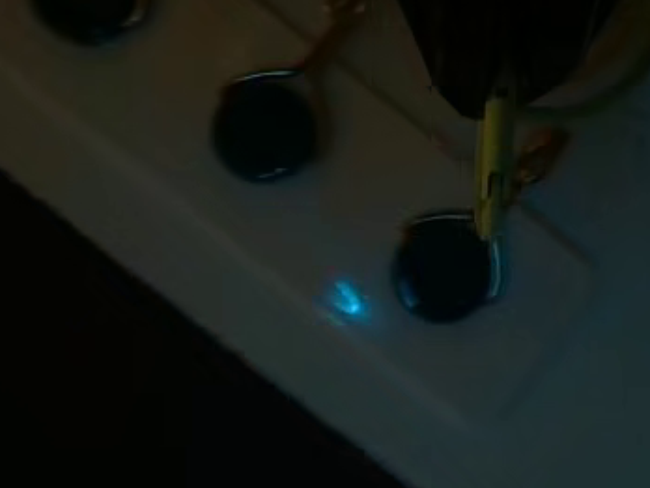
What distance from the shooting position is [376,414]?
15.5 centimetres

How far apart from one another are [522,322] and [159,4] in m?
0.097

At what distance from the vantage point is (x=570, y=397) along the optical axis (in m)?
0.149

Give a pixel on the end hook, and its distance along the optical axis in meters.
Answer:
(443,268), 0.146 meters

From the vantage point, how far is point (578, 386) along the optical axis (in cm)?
14.9

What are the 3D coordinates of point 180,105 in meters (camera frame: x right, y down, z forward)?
(-0.029, -0.028, 0.153)

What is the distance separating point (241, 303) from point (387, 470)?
4.6cm

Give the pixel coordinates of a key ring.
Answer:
[637, 38]

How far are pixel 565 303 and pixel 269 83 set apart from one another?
7.4 centimetres

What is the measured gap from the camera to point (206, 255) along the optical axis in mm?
156

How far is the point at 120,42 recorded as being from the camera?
0.501 ft

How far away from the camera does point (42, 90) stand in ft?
0.513

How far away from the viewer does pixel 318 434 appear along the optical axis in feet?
0.516

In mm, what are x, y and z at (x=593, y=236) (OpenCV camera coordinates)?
(54, -1, 145)

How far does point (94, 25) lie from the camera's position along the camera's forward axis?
0.151 metres

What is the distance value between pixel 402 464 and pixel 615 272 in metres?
0.059
